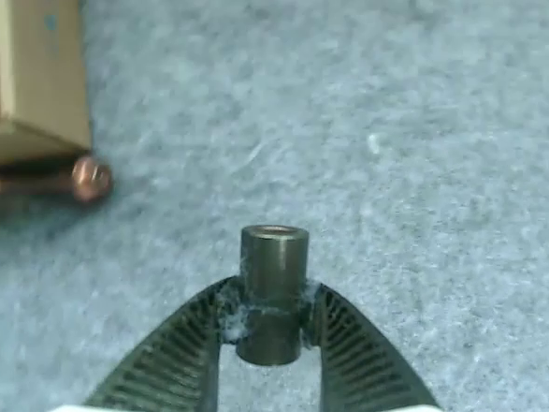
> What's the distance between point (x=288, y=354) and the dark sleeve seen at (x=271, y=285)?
0.8 inches
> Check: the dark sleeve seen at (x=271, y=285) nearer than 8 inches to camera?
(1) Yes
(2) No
1
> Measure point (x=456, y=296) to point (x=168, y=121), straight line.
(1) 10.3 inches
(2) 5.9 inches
2
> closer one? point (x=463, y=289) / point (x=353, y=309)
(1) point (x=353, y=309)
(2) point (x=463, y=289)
1
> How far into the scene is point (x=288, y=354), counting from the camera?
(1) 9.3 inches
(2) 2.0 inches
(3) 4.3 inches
3
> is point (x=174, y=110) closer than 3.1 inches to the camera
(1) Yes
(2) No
2
